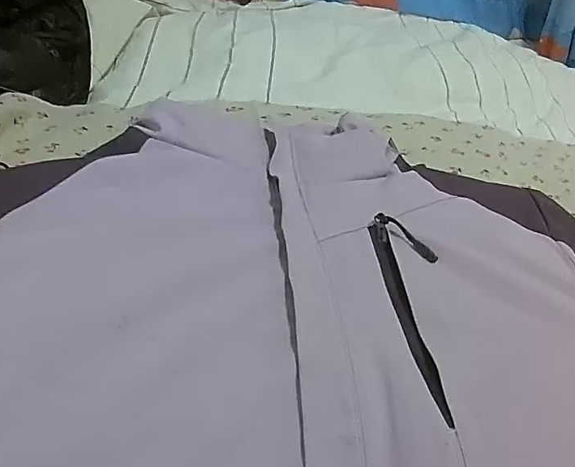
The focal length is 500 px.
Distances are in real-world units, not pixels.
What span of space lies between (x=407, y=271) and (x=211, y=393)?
138 millimetres

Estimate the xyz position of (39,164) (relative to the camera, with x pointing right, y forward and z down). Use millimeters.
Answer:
(-162, 308, -53)

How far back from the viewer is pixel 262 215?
294 millimetres

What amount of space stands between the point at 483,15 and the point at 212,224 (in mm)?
907

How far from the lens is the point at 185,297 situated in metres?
0.226

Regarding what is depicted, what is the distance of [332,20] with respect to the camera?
30.40 inches

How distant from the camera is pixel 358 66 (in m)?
0.653

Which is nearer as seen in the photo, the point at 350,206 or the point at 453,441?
the point at 453,441

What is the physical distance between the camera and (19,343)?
177mm

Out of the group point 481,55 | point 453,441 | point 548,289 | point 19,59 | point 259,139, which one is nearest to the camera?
point 453,441

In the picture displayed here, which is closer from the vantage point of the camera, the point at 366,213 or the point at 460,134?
the point at 366,213

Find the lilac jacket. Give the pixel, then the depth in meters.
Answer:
(127,368), 0.188 meters

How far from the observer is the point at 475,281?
0.281 m

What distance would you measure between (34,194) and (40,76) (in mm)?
289

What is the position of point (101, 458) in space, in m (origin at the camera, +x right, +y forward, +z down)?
(-0.065, 0.156, 0.079)

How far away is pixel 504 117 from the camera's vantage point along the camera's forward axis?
2.083 feet

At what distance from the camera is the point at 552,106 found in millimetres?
677

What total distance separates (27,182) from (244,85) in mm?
354
